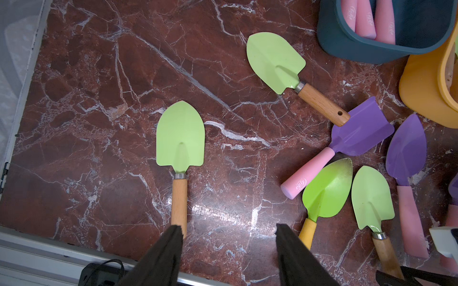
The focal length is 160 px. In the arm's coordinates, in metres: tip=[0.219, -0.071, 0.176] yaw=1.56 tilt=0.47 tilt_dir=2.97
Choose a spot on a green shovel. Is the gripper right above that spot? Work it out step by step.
Green shovel: pixel (277, 63)
Where the gripper would land: (219, 174)
Offset right in the picture ~ 0.095 m
Offset up in the picture ~ 0.168 m
Picture right, in the arm's axes = (cos(yaw), sin(yaw)) = (cos(1.56), sin(1.56)) = (0.011, 1.000)
Picture up, in the arm's axes = (-sin(yaw), cos(yaw)) = (-1.000, 0.011)
Move = offset right * picture right + offset up * picture up = 0.095 * (0.011, 1.000) + 0.168 * (-1.000, 0.011) = (-0.167, 0.097) m
Goal = tip + move = (0.219, -0.071) + (-0.167, 0.097) = (0.052, 0.026) m
Distance to move = sqrt((-0.167)**2 + 0.097**2) = 0.193 m
Lined up (within 0.02 m)? 0.193 >= 0.02, so no
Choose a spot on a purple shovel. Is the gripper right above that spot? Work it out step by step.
Purple shovel: pixel (406, 156)
Where the gripper would land: (219, 174)
Offset right in the picture ~ 0.321 m
Offset up in the picture ~ 0.024 m
Picture right, in the arm's axes = (cos(yaw), sin(yaw)) = (cos(1.56), sin(1.56)) = (0.011, 1.000)
Picture up, in the arm's axes = (-sin(yaw), cos(yaw)) = (-1.000, 0.011)
Move = offset right * picture right + offset up * picture up = 0.321 * (0.011, 1.000) + 0.024 * (-1.000, 0.011) = (-0.020, 0.321) m
Goal = tip + move = (0.219, -0.071) + (-0.020, 0.321) = (0.199, 0.250) m
Distance to move = sqrt((-0.020)**2 + 0.321**2) = 0.322 m
Lined up (within 0.02 m)? 0.322 >= 0.02, so no
